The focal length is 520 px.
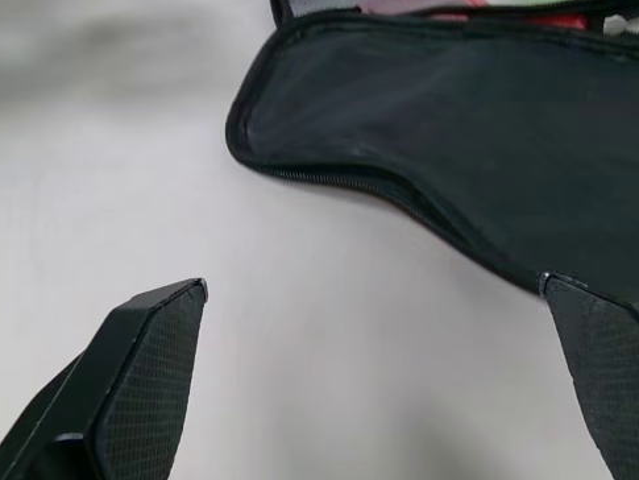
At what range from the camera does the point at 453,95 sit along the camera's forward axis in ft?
0.840

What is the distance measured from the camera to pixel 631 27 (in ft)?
0.974

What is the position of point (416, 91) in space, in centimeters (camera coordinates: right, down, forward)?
(4.9, -7.4, 25.9)

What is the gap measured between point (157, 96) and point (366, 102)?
0.114 m

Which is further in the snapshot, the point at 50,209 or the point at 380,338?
the point at 50,209

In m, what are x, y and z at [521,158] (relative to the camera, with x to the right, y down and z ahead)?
(0.089, -0.035, 0.228)

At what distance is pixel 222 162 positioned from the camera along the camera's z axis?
0.805 feet

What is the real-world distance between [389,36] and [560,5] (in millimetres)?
93

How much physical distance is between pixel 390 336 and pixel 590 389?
9.5 cm

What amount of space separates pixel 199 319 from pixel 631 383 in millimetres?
74

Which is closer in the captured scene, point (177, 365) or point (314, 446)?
point (177, 365)

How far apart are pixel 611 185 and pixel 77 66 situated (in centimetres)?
28.8

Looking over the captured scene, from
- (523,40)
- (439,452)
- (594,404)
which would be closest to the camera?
(594,404)

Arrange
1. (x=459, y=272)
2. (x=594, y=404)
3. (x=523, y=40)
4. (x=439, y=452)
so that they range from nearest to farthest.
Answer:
(x=594, y=404), (x=439, y=452), (x=459, y=272), (x=523, y=40)

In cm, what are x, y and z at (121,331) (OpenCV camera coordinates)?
(-2.8, 1.3, 7.3)

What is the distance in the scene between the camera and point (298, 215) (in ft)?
0.723

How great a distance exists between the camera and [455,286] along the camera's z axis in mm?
193

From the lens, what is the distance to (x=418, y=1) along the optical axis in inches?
12.73

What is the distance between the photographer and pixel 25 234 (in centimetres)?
22.7

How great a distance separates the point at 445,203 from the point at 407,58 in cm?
10.6

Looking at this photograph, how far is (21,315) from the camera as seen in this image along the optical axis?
0.654ft

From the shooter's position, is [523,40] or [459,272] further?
[523,40]

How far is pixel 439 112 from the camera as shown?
9.79 inches
